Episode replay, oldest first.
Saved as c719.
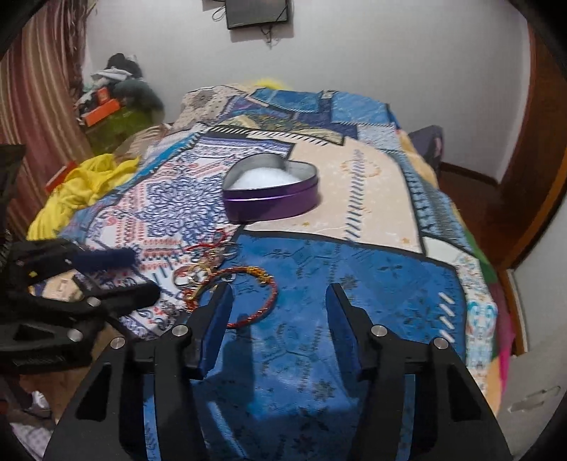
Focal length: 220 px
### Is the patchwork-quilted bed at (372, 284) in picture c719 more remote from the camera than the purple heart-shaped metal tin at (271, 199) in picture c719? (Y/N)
N

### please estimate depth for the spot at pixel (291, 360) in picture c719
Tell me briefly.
Approximately 11.7 centimetres.

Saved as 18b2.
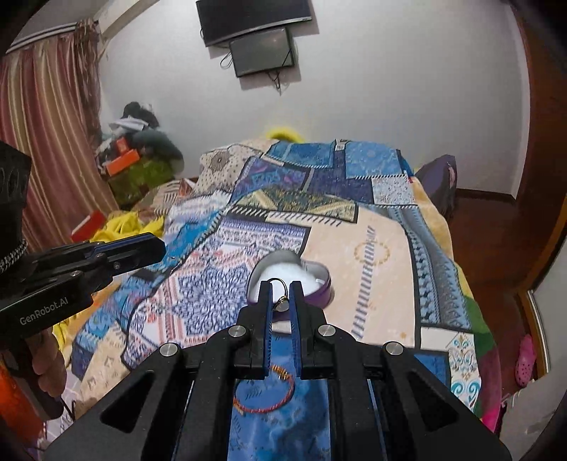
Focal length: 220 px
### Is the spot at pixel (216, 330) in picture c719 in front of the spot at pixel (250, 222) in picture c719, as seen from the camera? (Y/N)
Y

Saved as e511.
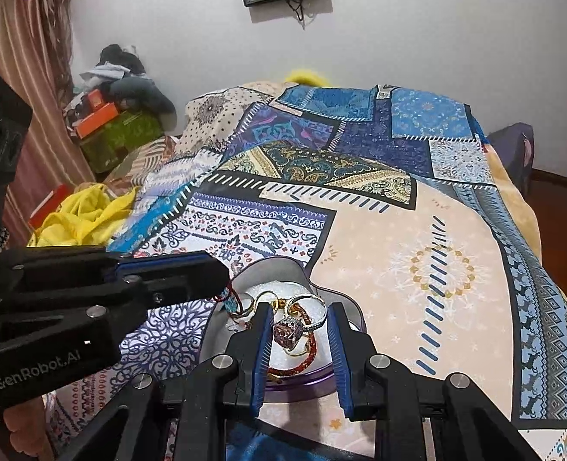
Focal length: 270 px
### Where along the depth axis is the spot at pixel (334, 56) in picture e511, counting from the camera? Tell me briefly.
Around 110.1 centimetres.

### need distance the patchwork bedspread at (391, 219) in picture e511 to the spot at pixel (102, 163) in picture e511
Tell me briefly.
Straight line: 181.6 centimetres.

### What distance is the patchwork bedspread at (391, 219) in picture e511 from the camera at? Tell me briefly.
23.7 centimetres.

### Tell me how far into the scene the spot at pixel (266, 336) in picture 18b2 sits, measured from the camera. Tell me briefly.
Approximately 7.8 centimetres.

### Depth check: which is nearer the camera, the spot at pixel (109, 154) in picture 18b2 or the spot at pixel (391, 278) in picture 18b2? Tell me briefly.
The spot at pixel (391, 278) in picture 18b2 is nearer.

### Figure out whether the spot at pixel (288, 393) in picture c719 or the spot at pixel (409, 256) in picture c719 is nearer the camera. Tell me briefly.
The spot at pixel (288, 393) in picture c719, it seems.

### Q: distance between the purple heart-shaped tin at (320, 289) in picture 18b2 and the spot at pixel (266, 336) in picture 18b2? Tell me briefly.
Best guess: 16.0 centimetres.

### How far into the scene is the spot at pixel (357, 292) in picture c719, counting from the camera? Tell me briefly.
About 13.9 centimetres from the camera.

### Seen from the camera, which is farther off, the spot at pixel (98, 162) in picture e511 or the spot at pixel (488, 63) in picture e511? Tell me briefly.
The spot at pixel (98, 162) in picture e511, it's more distant.

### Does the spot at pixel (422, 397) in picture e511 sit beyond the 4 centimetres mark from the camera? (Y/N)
Y

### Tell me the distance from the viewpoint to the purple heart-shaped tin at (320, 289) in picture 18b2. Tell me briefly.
I'd say 22.8 centimetres.

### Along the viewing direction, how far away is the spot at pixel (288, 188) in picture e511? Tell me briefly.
Depth: 28.2 centimetres.

